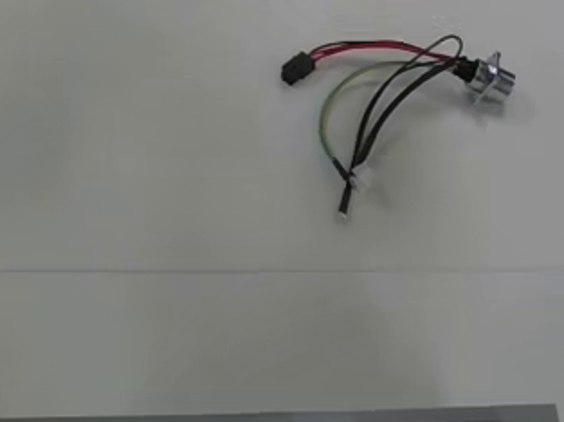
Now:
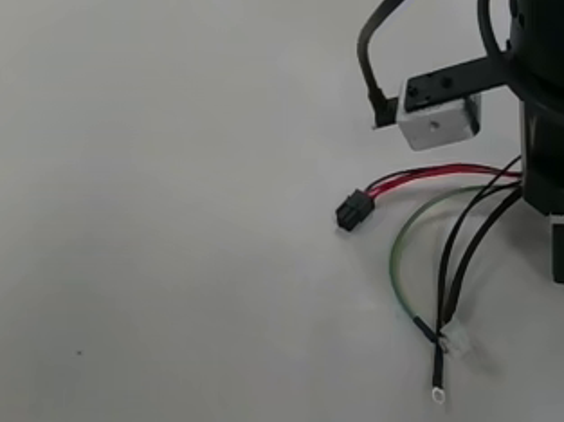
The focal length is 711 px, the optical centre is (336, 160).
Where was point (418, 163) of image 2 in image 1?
[358, 36]
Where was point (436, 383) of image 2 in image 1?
[342, 210]
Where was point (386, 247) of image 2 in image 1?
[319, 102]
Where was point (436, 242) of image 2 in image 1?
[362, 103]
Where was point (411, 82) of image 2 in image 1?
moved
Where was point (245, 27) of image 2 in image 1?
out of view
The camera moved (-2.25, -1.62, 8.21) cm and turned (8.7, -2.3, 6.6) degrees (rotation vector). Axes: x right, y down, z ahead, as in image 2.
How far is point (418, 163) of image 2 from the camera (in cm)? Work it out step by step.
Match in image 1: (358, 36)
Lens distortion: small
Corrected for the turn = (358, 36) rotated by (-8.7, 2.3, -6.6) degrees = (378, 142)
Shift in x = 378 - 418 = -40 px
Pixels from centre = 378 - 336 = 42 px
Depth = (focal length * move right - pixels from centre * move ahead) / shift = (711 * (-2.25) - 42 * 8.21) / (-40) = (-1599.75 - 344.82) / (-40) = -1944.57 / (-40) = 48.6 cm
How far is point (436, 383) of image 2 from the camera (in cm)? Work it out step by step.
Match in image 1: (342, 210)
Lens distortion: small
Corrected for the turn = (342, 210) rotated by (-8.7, 2.3, -6.6) degrees = (383, 318)
Shift in y = 318 - 383 = -65 px
Pixels from centre = 318 - 160 = 158 px
Depth = (focal length * move down - pixels from centre * move ahead) / shift = (711 * (-1.62) - 158 * 8.21) / (-65) = (-1151.82 - 1297.18) / (-65) = -2449 / (-65) = 37.7 cm
